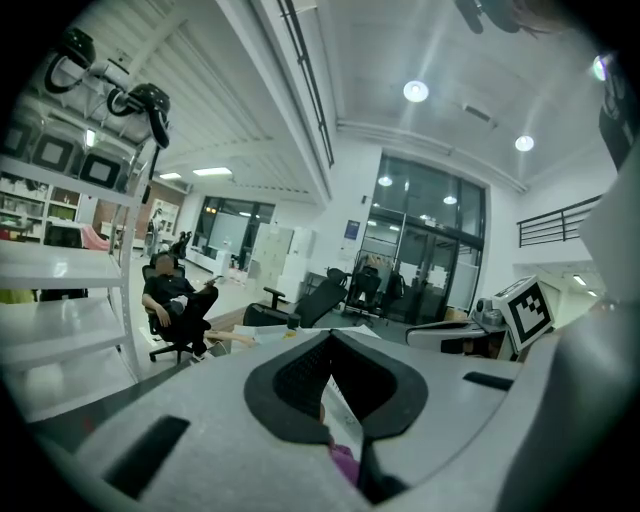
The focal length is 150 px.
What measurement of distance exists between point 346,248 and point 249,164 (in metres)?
2.83

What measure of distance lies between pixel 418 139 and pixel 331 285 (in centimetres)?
433.3

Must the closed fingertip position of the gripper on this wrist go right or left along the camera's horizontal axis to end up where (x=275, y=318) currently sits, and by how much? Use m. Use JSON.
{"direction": "left", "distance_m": 0.354}

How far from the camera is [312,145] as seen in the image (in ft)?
6.16

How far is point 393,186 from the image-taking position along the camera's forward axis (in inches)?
145.31

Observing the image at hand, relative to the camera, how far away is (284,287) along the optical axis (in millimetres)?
3144

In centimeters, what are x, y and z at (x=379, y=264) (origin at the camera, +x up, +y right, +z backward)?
(-18.6, 123.4, -341.4)

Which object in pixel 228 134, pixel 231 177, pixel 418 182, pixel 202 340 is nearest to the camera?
pixel 202 340

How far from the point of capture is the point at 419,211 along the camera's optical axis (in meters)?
3.56

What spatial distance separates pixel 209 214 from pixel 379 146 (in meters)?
5.71

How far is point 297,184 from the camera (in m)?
3.35

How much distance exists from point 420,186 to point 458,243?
1.88 metres

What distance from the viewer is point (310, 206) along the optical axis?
3.70m

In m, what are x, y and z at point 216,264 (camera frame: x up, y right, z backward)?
(-0.225, -3.101, -3.725)

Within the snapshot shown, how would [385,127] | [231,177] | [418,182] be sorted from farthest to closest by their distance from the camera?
[418,182], [385,127], [231,177]

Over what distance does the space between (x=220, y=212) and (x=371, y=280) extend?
5.06m

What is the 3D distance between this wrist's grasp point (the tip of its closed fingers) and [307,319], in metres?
1.27

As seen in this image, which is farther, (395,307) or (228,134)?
(395,307)

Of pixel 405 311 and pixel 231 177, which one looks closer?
pixel 231 177

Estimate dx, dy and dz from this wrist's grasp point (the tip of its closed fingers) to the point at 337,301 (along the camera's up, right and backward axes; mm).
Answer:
(-322, 84, -1120)

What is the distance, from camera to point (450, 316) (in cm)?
292.8

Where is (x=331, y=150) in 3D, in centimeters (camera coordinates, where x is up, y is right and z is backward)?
(257.6, 12.1, -323.2)

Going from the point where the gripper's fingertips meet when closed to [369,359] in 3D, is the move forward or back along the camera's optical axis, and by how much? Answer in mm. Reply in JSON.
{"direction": "back", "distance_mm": 44}

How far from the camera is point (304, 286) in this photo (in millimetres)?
3335

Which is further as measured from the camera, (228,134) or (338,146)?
(338,146)

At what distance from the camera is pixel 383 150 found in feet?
11.90

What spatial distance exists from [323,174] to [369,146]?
2221 mm
